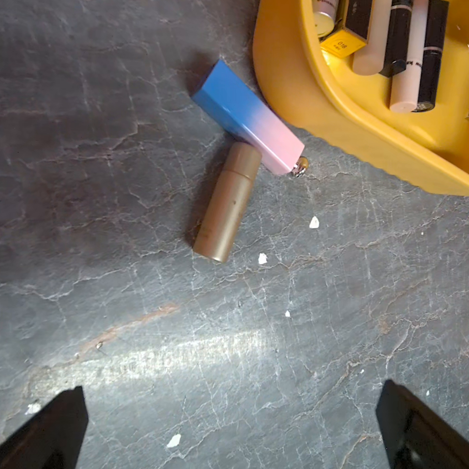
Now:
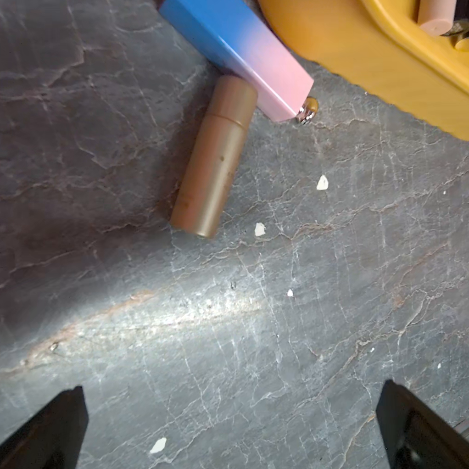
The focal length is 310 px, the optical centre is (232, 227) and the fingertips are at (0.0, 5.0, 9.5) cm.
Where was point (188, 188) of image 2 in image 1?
[208, 224]
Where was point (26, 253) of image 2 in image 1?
[86, 269]
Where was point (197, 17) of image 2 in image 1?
[218, 101]
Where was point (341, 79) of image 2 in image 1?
[326, 142]
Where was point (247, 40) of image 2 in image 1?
[253, 116]
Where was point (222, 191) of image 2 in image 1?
[233, 226]
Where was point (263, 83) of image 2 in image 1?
[265, 147]
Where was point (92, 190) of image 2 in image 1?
[137, 224]
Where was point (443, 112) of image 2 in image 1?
[407, 169]
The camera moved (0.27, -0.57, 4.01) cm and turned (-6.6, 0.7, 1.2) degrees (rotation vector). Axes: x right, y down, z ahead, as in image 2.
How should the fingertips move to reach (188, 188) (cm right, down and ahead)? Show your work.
In image 1: (208, 224)
Lens distortion: small
With the camera's turn undone = (208, 224) rotated by (6.6, -0.7, -1.2) degrees = (204, 189)
Parallax in x = 204 - 188 = 16 px
Pixels from centre = 204 - 232 = -28 px
Depth = (focal length * move right - pixels from centre * move ahead) / parallax = (310 * 0.27 - (-28) * 4.01) / 16 = (83.7 - (-112.28)) / 16 = 195.98 / 16 = 12.2 cm
Right of the camera = (x - centre x) * depth / focal length = (188 - 232) * 12.2 / 310 = -1.7 cm
Down from the camera = (y - centre y) * depth / focal length = (188 - 227) * 12.2 / 310 = -1.5 cm
Offset = (right, down, depth) - fingertips = (-1.7, -1.5, 12.2) - (0.0, 5.0, 9.5) = (-1.7, -6.5, 2.7) cm
Would the fingertips close on that exact spot? no
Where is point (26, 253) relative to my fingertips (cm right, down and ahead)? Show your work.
In image 1: (86, 269)
Lens distortion: small
With the camera's turn undone = (86, 269) rotated by (6.6, -0.7, -1.2) degrees = (83, 236)
Parallax in x = 83 - 26 = 57 px
Pixels from centre = 83 - 232 = -149 px
Depth = (focal length * move right - pixels from centre * move ahead) / parallax = (310 * 0.27 - (-149) * 4.01) / 57 = (83.7 - (-597.49)) / 57 = 681.19 / 57 = 12.0 cm
Right of the camera = (x - centre x) * depth / focal length = (26 - 232) * 12.0 / 310 = -8.0 cm
Down from the camera = (y - centre y) * depth / focal length = (253 - 227) * 12.0 / 310 = 1.0 cm
Offset = (right, down, depth) - fingertips = (-8.0, 1.0, 12.0) - (0.0, 5.0, 9.5) = (-8.0, -4.0, 2.5) cm
Would the fingertips close on that exact spot? no
